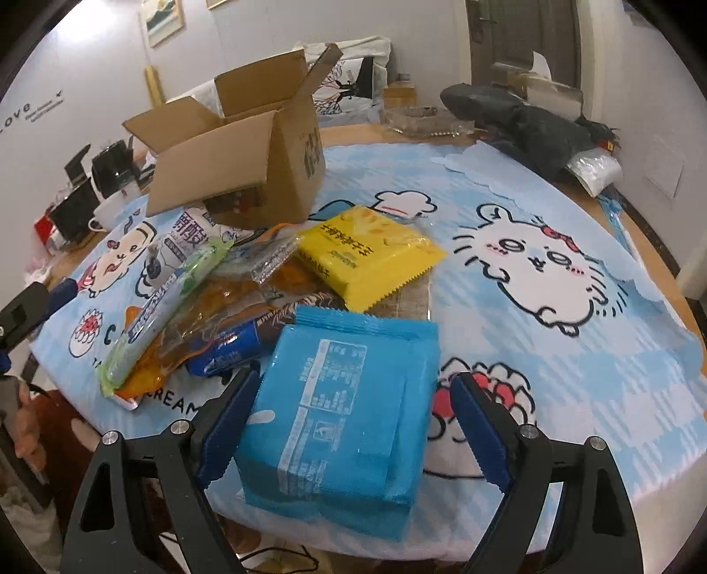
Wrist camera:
lens-to-blue packet at <345, 415> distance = 0.090 metres
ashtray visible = No
